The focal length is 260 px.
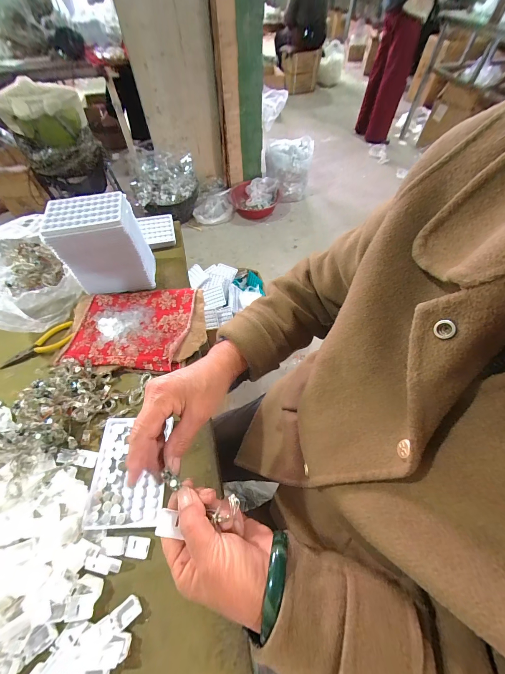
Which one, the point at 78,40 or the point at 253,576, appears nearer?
the point at 253,576

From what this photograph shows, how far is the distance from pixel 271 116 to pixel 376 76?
0.727m

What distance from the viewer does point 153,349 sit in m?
0.433

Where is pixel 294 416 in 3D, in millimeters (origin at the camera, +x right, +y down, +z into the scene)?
(67, 126, 412)

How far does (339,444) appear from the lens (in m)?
0.248

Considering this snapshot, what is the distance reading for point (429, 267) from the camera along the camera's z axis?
0.624 ft

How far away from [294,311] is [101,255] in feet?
1.150

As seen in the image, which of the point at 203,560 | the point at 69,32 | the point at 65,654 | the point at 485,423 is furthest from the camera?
the point at 69,32

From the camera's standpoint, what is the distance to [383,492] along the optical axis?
0.215 meters

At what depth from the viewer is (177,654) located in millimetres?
264

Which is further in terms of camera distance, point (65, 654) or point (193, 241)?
point (193, 241)

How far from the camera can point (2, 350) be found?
446 mm

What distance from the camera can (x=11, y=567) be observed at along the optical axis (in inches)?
10.86

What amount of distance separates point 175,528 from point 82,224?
432 mm

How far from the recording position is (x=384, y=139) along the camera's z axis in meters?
2.212

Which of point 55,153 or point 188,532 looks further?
point 55,153

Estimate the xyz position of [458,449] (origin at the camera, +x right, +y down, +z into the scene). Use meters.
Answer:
(0.135, 0.073, 0.170)

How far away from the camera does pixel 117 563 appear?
0.293m

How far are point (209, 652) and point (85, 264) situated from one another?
54.4 cm

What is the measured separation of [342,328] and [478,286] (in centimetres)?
11.7

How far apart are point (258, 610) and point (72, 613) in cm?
22.6

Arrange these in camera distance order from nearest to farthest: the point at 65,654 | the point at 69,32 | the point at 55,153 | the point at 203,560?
1. the point at 203,560
2. the point at 65,654
3. the point at 55,153
4. the point at 69,32

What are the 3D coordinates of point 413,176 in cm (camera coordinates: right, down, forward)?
(12.7, -12.7, 20.5)
